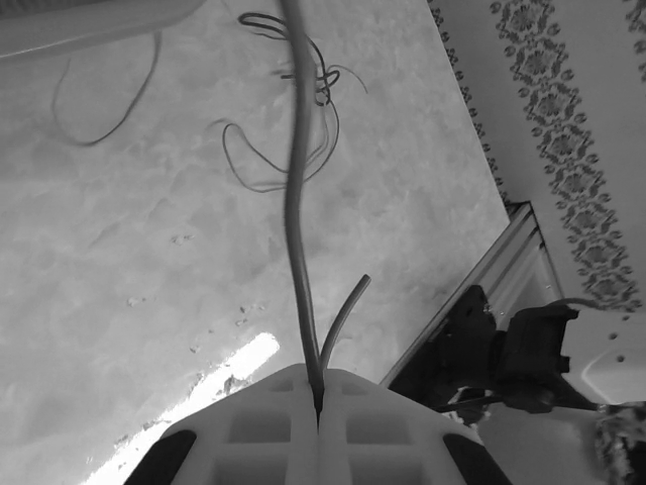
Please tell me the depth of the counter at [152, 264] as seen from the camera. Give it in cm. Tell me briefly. 26.9 centimeters, roughly.
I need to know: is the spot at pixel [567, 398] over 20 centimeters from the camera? Yes.
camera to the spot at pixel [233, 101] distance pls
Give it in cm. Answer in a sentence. That's 31.9 centimeters.
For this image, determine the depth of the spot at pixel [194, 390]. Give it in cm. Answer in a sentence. That's 27.7 centimeters.
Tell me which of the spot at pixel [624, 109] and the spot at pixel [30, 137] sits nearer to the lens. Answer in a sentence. The spot at pixel [30, 137] is the nearer one.
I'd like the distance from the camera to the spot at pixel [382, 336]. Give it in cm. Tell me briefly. Around 39.6 centimeters.
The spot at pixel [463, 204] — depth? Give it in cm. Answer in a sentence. It's roughly 51.0 centimeters from the lens.
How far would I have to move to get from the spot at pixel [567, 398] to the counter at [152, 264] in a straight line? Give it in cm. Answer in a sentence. My estimate is 34.0 centimeters.
